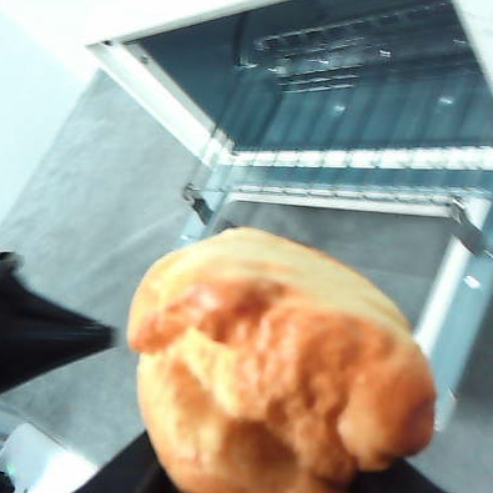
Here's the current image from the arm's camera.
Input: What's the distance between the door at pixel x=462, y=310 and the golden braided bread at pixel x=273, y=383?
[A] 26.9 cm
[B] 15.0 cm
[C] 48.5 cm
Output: A
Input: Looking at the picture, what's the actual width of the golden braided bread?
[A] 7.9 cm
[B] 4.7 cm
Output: B
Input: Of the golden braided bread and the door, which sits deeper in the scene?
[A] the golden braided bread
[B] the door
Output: B
